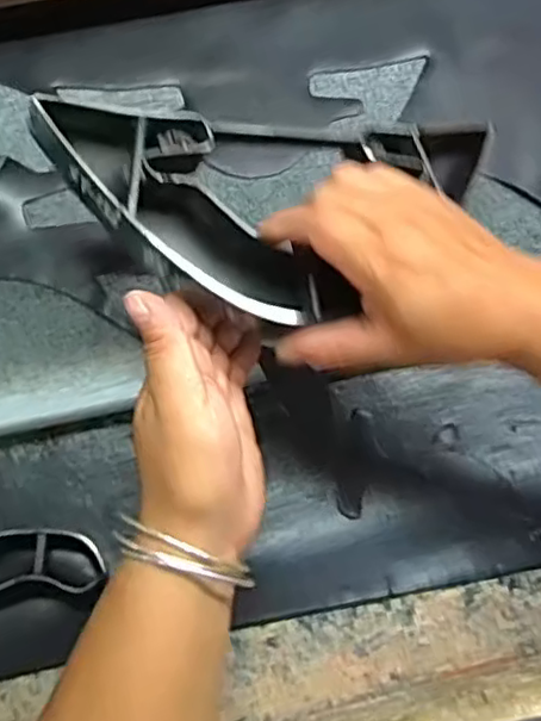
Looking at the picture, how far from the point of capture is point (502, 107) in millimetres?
550

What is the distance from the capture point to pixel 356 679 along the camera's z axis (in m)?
0.473

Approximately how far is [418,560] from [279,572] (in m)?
0.085

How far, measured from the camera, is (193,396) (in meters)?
0.338

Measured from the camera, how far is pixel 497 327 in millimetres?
356

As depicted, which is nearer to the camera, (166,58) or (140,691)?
(140,691)

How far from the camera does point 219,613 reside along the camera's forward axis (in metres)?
0.355

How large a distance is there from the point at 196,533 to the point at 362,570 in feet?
0.585

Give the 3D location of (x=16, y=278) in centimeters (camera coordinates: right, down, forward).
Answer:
(-16.9, -5.6, 48.7)

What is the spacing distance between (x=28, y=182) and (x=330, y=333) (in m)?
0.252

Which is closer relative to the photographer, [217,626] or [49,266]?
[217,626]

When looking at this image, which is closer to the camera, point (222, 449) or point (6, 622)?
point (222, 449)

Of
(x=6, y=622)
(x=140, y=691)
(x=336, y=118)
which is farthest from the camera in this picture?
(x=336, y=118)

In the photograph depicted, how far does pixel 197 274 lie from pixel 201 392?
6.2 cm

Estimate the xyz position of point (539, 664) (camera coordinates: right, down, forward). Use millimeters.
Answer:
(148, 166, 466)

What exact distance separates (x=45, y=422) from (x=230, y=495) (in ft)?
0.583

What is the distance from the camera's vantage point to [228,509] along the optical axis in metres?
0.347

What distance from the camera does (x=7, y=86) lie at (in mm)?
515

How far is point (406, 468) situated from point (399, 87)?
27.2 centimetres

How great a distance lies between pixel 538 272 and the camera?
0.374 metres

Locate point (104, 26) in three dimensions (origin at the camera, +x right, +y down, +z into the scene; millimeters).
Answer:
(-131, -263, 556)

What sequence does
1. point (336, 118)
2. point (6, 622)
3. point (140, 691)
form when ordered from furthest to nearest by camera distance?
point (336, 118)
point (6, 622)
point (140, 691)

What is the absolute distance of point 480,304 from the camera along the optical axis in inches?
13.99
